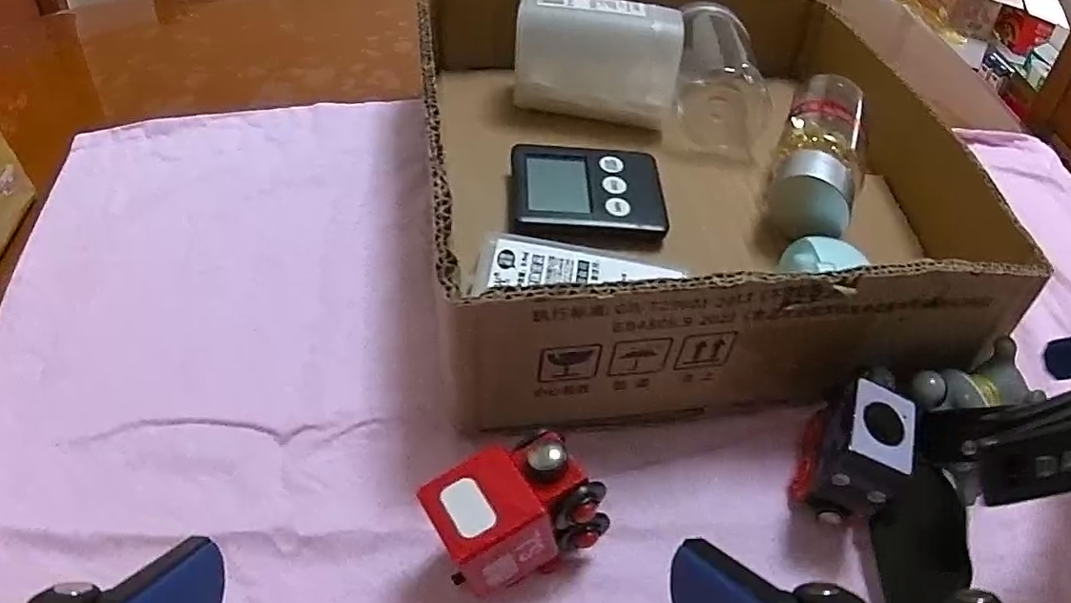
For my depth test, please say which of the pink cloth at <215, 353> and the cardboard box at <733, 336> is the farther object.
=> That would be the pink cloth.
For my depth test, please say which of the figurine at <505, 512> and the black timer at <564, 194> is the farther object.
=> That would be the black timer.
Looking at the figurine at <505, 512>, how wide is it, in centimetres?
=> It's about 4.5 centimetres across.
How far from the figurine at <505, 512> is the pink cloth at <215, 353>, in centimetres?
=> Around 15.3 centimetres.
